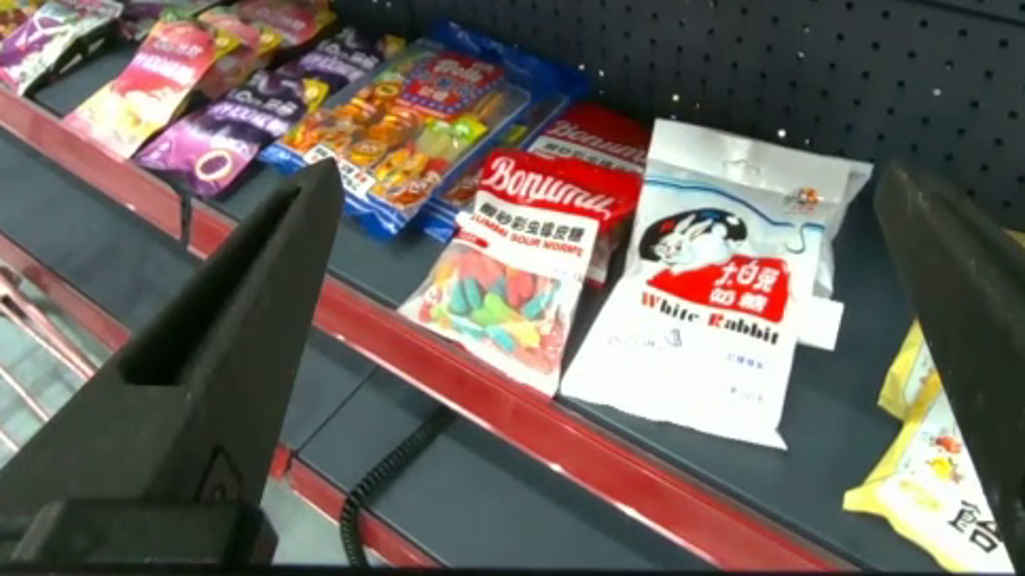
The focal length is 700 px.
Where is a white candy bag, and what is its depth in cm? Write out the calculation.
Pixel: (716, 301)
Edge pixels: (628, 255), (840, 313)
Apparent size = √((840 − 628)² + (313 − 255)²) = 220 px
Physical size ≈ 14.1 cm
Distance from the camera = focal length × physical size ÷ apparent size = 700 × 14.1 ÷ 220 = 44.9 cm
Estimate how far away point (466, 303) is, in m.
0.466
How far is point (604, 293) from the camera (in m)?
0.482
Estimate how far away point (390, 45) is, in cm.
68.9
